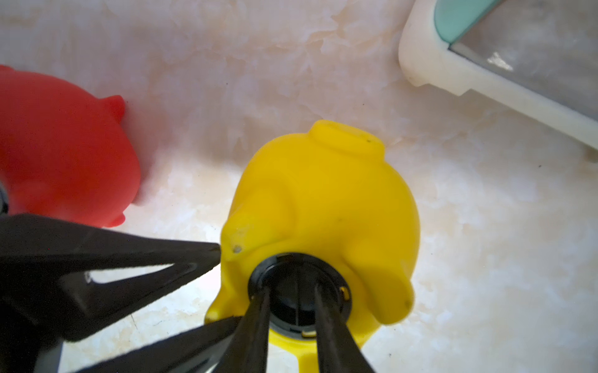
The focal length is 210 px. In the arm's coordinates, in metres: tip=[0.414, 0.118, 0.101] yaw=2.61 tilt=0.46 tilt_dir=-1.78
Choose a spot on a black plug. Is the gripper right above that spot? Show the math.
Black plug: pixel (301, 269)
Where the gripper would land: (292, 298)
Gap right in the picture ≈ 0.004 m
Gap up in the picture ≈ 0.015 m
Picture right, in the arm's axes = (cos(yaw), sin(yaw)) = (cos(2.61), sin(2.61)) = (-0.862, 0.507)
Picture up, in the arm's axes = (-sin(yaw), cos(yaw)) = (-0.507, -0.862)
Move = gap right × picture right + gap up × picture up = 0.004 × (-0.862, 0.507) + 0.015 × (-0.507, -0.862) = (-0.011, -0.011) m
Target = tip + move = (0.414, 0.118) + (-0.011, -0.011) = (0.403, 0.107) m
Distance to move = √((-0.011)² + (-0.011)²) = 0.016 m
Lined up (within 0.02 m)? 0.016 < 0.02, so yes
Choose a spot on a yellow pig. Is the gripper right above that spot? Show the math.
Yellow pig: pixel (323, 193)
Where the gripper would land: (292, 298)
Gap right in the picture ≈ 0.013 m
Gap up in the picture ≈ 0.046 m
Picture right, in the arm's axes = (cos(yaw), sin(yaw)) = (cos(2.61), sin(2.61)) = (-0.862, 0.507)
Picture up, in the arm's axes = (-sin(yaw), cos(yaw)) = (-0.507, -0.862)
Move = gap right × picture right + gap up × picture up = 0.013 × (-0.862, 0.507) + 0.046 × (-0.507, -0.862) = (-0.035, -0.033) m
Target = tip + move = (0.414, 0.118) + (-0.035, -0.033) = (0.379, 0.085) m
Distance to move = √((-0.035)² + (-0.033)²) = 0.048 m
Lined up (within 0.02 m)? 0.048 ≥ 0.02, so no
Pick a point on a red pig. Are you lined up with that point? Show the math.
Red pig: pixel (58, 154)
Where the gripper would land: (292, 298)
Gap right in the picture ≈ -0.146 m
Gap up in the picture ≈ 0.061 m
Picture right, in the arm's axes = (cos(yaw), sin(yaw)) = (cos(2.61), sin(2.61)) = (-0.862, 0.507)
Picture up, in the arm's axes = (-sin(yaw), cos(yaw)) = (-0.507, -0.862)
Move = gap right × picture right + gap up × picture up = -0.146 × (-0.862, 0.507) + 0.061 × (-0.507, -0.862) = (0.095, -0.127) m
Target = tip + move = (0.414, 0.118) + (0.095, -0.127) = (0.509, -0.009) m
Distance to move = √(0.095² + (-0.127)²) = 0.159 m
Lined up (within 0.02 m)? 0.159 ≥ 0.02, so no
